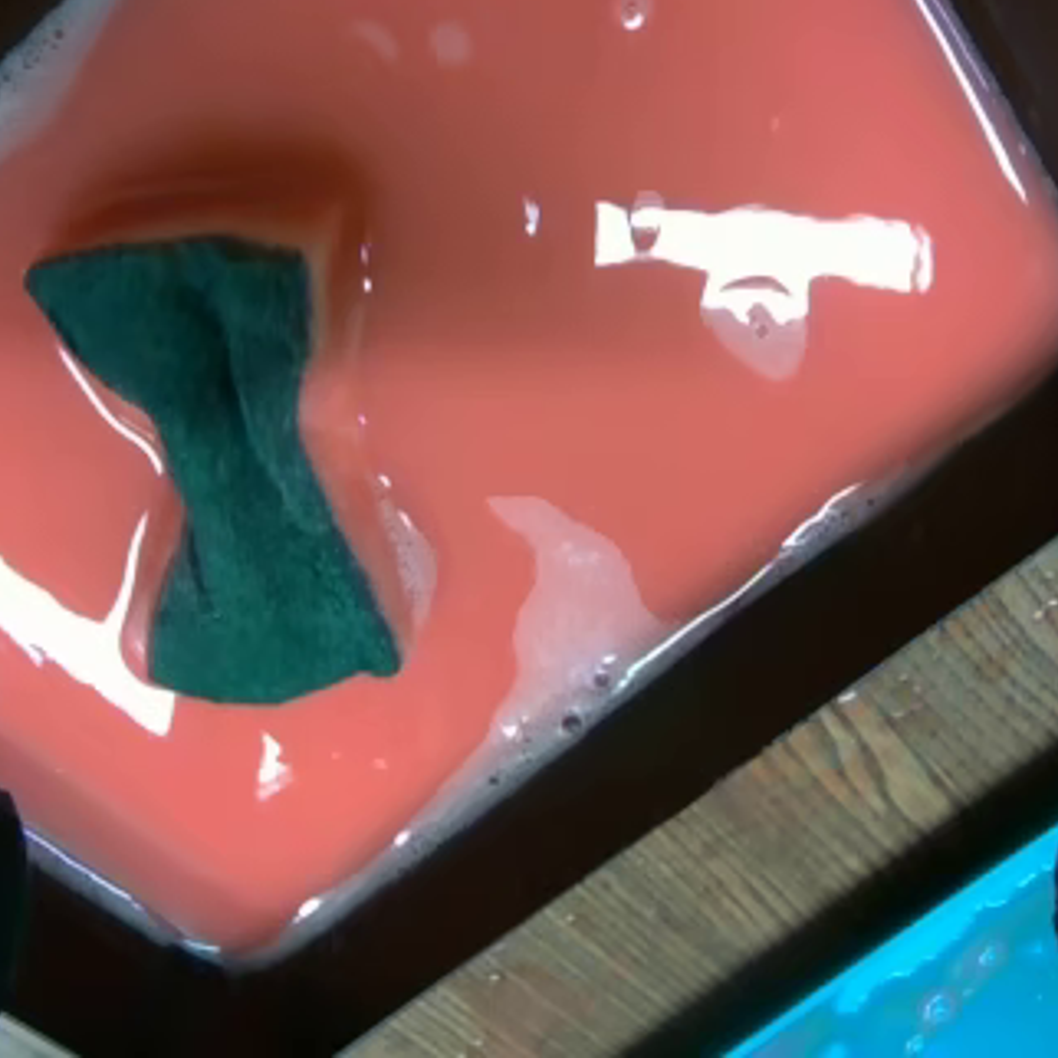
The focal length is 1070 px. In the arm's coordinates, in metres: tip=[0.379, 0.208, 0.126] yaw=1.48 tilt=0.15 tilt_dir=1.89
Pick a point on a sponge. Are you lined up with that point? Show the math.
Sponge: at (172, 313)
Going straight down, the gripper lands at: (454, 396)
Gap right in the image ≈ -0.046 m
Gap up in the image ≈ 0.025 m
Image right, in the arm's axes = (cos(yaw), sin(yaw)) = (cos(1.48), sin(1.48)) = (0.091, 0.996)
Image up, in the arm's axes = (-sin(yaw), cos(yaw)) = (-0.996, 0.091)
Move = gap right × image right + gap up × image up = -0.046 × (0.091, 0.996) + 0.025 × (-0.996, 0.091) = (-0.029, -0.044) m
Goal = tip + move = (0.379, 0.208) + (-0.029, -0.044) = (0.350, 0.164) m
Distance to move = √((-0.029)² + (-0.044)²) = 0.053 m
Lined up (within 0.02 m)? 0.053 ≥ 0.02, so no
